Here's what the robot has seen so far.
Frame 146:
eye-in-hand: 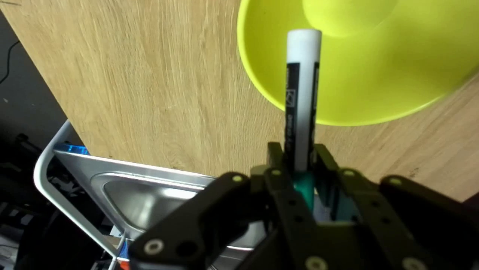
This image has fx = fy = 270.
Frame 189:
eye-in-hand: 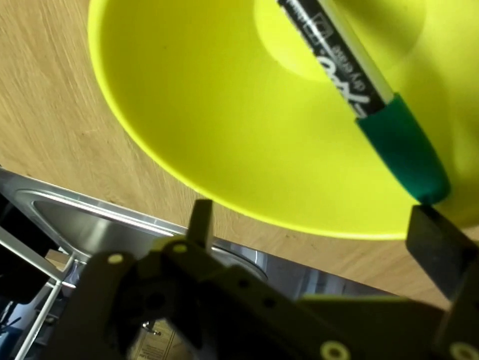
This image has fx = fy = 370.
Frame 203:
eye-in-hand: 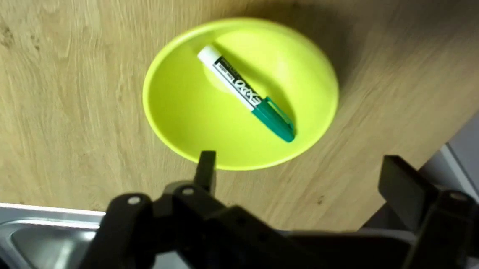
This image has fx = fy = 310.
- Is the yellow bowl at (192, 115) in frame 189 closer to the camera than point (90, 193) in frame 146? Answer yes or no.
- yes
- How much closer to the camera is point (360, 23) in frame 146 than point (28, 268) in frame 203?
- 53 cm
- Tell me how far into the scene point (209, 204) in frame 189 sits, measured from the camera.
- 15 cm
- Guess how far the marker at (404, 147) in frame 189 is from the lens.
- 14 cm
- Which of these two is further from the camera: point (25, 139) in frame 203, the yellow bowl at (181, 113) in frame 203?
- point (25, 139) in frame 203
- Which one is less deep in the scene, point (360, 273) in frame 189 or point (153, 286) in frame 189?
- point (153, 286) in frame 189
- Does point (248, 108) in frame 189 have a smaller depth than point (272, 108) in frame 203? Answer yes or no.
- yes
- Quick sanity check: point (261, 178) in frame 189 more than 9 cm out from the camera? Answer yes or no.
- yes
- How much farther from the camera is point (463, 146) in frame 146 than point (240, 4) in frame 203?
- 7 cm
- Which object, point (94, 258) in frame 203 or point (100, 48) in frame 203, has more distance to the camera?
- point (100, 48) in frame 203
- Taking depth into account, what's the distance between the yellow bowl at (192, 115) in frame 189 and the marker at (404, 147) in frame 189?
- 10 cm
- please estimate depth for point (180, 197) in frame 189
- 41 cm
